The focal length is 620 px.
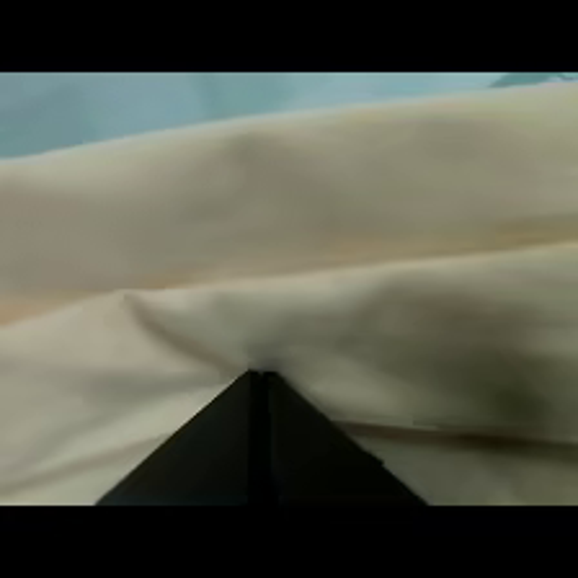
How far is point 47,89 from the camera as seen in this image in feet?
0.632

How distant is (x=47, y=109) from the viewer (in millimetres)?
193

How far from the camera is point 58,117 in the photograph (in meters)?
0.195

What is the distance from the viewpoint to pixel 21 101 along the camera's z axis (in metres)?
0.189

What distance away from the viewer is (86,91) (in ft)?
0.652
